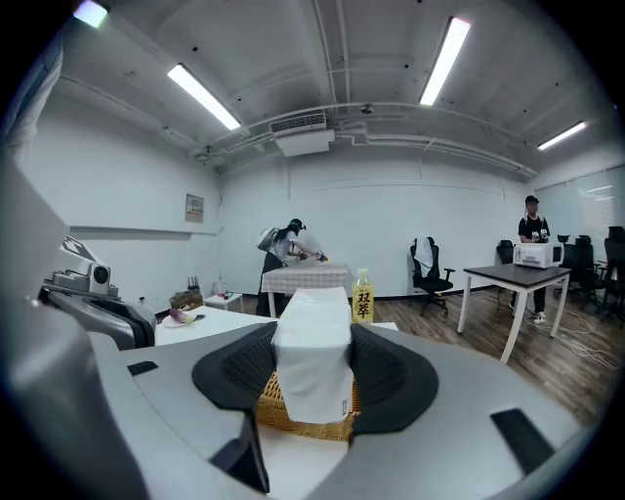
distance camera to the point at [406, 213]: 2.32 meters
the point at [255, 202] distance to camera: 2.83 meters
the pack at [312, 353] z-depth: 0.08 meters
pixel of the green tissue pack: green tissue pack not visible
